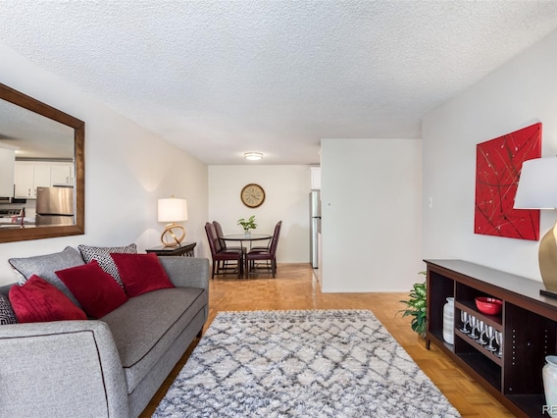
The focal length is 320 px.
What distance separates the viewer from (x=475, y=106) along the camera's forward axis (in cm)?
260

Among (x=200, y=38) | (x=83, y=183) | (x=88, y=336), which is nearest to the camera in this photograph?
(x=88, y=336)

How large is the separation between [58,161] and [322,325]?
2.70 m

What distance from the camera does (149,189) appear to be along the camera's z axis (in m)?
4.14

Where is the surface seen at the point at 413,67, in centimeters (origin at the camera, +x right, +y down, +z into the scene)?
(99, -104, 232)

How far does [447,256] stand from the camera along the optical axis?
298 centimetres

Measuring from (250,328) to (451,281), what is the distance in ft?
6.17

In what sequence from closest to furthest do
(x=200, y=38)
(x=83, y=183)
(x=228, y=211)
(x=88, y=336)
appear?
(x=88, y=336)
(x=200, y=38)
(x=83, y=183)
(x=228, y=211)

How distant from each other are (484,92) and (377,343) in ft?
7.31

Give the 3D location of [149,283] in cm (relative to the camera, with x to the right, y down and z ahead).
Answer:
(-108, 62, 275)

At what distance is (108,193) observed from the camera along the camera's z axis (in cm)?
320

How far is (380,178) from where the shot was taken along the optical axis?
4.65 meters

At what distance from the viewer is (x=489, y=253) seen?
2.38 m

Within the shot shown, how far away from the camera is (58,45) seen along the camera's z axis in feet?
6.82

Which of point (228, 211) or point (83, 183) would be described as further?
point (228, 211)

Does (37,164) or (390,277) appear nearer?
(37,164)

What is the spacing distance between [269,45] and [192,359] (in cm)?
229

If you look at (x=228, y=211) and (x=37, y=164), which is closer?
(x=37, y=164)

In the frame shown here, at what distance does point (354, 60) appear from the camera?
2.21 meters

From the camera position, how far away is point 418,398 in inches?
74.9

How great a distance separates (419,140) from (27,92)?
4439 millimetres

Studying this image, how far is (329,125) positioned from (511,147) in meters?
2.07

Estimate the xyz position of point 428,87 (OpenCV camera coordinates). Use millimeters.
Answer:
(1284, -1038, 2704)
